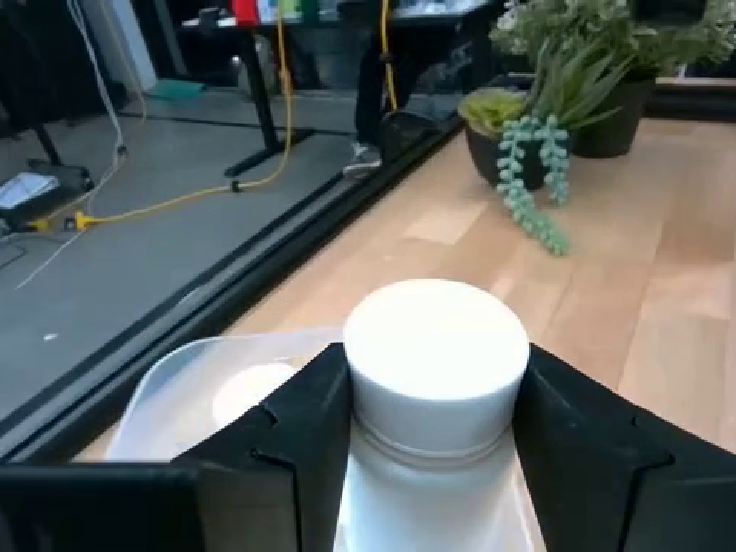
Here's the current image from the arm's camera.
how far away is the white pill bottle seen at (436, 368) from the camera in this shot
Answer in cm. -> The white pill bottle seen at (436, 368) lies at roughly 8.9 cm from the camera.
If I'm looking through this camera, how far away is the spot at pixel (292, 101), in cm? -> Measured from the camera, the spot at pixel (292, 101) is 386.8 cm away.
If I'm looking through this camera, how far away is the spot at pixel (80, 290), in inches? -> Along the camera's viewing axis, the spot at pixel (80, 290) is 79.4 in out.
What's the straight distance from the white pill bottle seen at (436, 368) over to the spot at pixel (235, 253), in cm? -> As the crow flies, the white pill bottle seen at (436, 368) to the spot at pixel (235, 253) is 209.6 cm.
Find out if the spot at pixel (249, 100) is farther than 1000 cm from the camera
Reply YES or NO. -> NO
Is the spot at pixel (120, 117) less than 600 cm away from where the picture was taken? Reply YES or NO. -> YES
